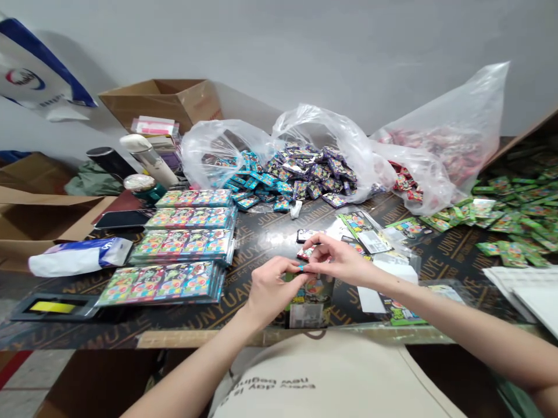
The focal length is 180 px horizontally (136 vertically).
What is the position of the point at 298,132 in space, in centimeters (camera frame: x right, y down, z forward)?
(7.8, -38.5, 68.5)

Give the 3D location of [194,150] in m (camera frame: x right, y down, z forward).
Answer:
(-0.234, -0.218, 0.524)

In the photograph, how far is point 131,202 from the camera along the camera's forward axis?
0.675 meters

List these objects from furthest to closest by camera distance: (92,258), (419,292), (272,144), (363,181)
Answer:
(272,144) → (363,181) → (92,258) → (419,292)

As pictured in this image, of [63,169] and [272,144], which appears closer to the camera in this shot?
[272,144]

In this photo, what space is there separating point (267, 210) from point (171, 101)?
0.583 meters

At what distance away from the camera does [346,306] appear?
0.401 meters

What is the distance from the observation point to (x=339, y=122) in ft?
1.830

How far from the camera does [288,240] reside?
520 millimetres

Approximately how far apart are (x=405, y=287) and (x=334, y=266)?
93 mm

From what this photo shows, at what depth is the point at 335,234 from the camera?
53.0 centimetres

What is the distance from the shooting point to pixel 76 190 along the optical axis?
1324 millimetres

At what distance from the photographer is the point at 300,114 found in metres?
0.511

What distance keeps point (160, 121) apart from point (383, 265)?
3.120 ft

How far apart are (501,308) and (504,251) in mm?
200

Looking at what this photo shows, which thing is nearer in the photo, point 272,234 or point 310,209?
point 272,234

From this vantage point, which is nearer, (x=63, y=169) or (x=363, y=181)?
(x=363, y=181)

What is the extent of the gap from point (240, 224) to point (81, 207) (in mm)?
1059

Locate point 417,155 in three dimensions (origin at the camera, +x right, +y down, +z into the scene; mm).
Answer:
(418, -214, 522)

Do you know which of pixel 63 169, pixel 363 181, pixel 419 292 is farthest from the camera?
pixel 63 169

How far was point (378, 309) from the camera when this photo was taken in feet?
1.273

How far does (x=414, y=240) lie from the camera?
52.3cm

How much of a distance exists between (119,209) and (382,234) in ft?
2.848
